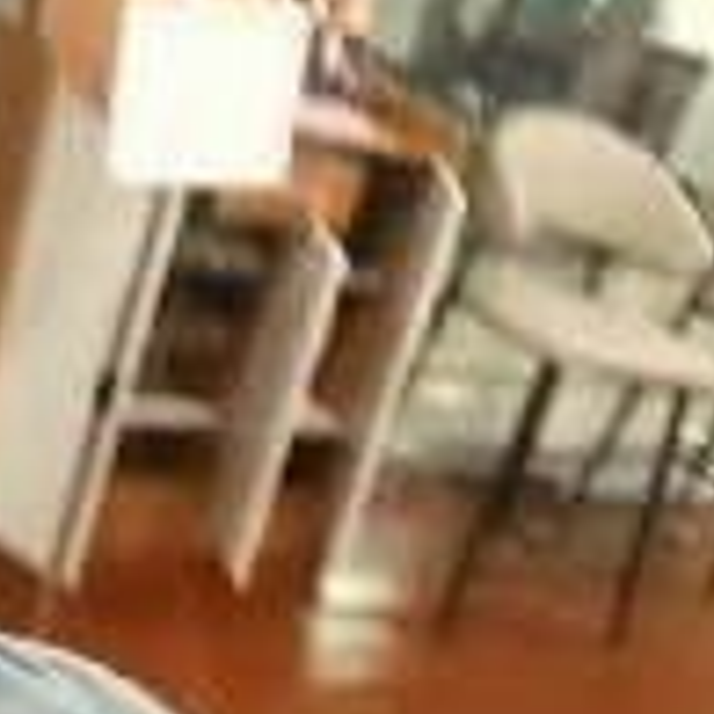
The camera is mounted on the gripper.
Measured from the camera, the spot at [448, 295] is 3.03 m away.
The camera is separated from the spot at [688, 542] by 3.65 m.
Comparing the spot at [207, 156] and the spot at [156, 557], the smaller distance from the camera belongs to the spot at [207, 156].
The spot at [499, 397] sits 3.26 m from the camera.
